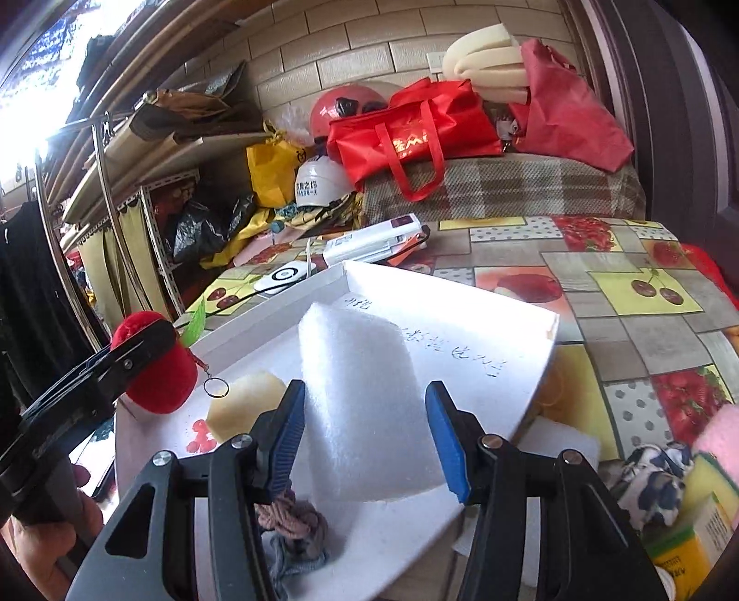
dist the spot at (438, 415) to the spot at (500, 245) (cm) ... 36.5
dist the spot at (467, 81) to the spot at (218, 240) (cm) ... 86.0
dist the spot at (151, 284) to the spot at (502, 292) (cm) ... 110.3
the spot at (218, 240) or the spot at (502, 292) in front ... spot at (502, 292)
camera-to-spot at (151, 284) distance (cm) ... 84.0
